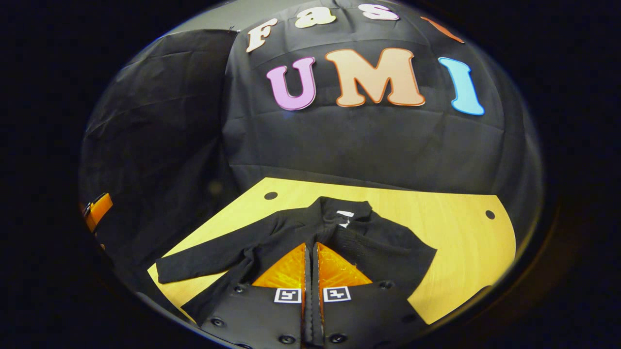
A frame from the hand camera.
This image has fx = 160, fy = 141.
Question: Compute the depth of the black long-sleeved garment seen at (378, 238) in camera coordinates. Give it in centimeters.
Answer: 33

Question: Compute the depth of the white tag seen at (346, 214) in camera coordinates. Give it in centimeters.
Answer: 44

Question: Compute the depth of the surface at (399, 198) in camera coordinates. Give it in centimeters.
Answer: 46

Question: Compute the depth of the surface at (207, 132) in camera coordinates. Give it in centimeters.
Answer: 83

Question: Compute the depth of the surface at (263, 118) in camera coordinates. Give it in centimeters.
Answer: 73

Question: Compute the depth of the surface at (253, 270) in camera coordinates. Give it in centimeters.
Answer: 29

